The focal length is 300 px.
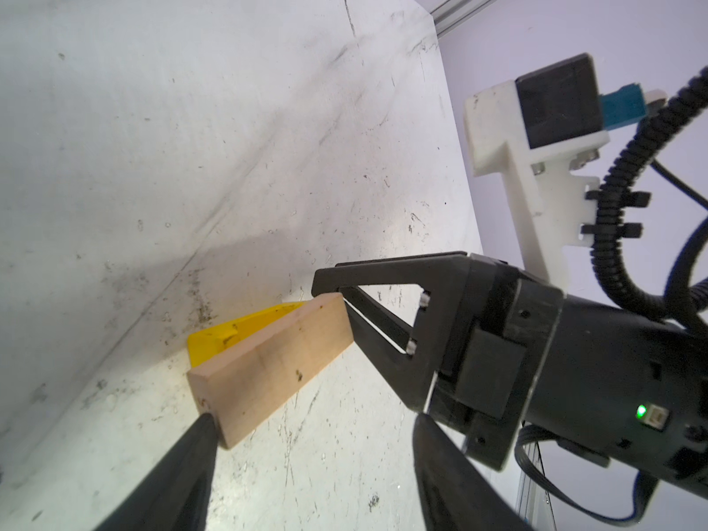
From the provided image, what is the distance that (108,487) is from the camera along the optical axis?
9.7 centimetres

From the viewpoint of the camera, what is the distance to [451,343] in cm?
13.0

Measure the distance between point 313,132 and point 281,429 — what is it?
18.3cm

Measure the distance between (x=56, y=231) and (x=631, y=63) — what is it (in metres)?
0.635

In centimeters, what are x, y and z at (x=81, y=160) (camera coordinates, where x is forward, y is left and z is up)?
(10.1, 10.3, 3.7)

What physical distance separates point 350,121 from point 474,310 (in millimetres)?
192

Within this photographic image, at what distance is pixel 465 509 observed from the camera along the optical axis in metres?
0.067

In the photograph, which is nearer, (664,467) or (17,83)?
(17,83)

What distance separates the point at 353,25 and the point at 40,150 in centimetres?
27.8

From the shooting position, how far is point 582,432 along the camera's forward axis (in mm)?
127

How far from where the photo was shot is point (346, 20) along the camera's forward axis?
0.272m

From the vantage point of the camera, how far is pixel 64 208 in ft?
0.313

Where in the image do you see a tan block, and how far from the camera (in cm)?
[273, 363], 10.3 cm

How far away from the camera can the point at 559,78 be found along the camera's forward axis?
0.128 metres

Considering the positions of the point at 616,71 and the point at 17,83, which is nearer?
the point at 17,83

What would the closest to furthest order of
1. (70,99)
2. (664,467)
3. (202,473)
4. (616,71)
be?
1. (202,473)
2. (70,99)
3. (664,467)
4. (616,71)

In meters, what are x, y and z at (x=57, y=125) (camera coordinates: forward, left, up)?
(0.096, 0.108, 0.048)

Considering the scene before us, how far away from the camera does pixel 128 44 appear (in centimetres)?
11.9
